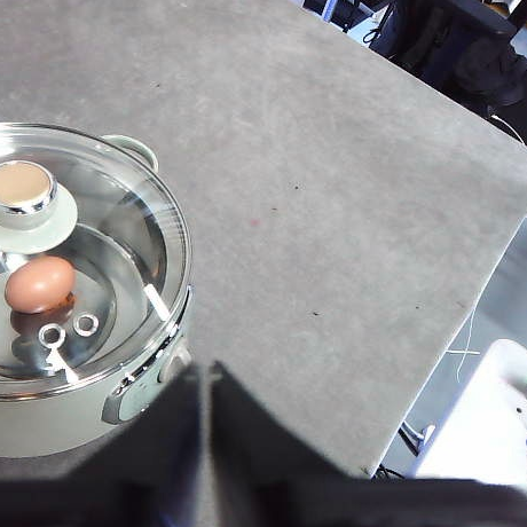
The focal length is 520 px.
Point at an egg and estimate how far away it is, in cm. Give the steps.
Position in the image: (41, 284)
Edges: (4, 296), (75, 273)
Size in pixels = √((75 - 4)² + (296 - 273)²) = 75 px
Real size ≈ 5.7 cm
Distance = focal length · real size / size in pixels = 520 · 5.7 / 75 = 39.5 cm
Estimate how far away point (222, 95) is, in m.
0.74
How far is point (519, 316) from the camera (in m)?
1.74
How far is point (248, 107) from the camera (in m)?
0.73
